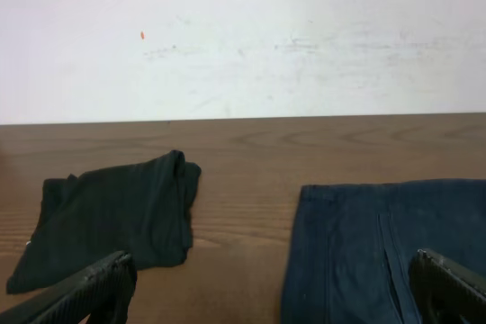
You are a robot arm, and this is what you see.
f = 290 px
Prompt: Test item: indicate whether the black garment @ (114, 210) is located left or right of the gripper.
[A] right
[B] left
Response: [B]

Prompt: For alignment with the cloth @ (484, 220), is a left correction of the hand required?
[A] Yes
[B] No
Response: [B]

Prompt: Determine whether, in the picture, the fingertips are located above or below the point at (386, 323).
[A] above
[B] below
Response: [A]

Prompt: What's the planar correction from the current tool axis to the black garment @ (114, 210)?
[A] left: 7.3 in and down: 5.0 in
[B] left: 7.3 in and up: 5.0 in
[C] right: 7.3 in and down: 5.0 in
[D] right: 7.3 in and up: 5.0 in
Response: [A]

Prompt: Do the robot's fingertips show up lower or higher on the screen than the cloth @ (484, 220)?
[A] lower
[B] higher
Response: [A]

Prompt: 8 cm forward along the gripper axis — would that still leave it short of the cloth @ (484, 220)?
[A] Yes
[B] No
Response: [A]

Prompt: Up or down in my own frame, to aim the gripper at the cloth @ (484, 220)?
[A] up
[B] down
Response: [B]

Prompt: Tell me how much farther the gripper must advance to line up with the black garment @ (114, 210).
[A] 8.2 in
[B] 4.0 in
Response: [A]

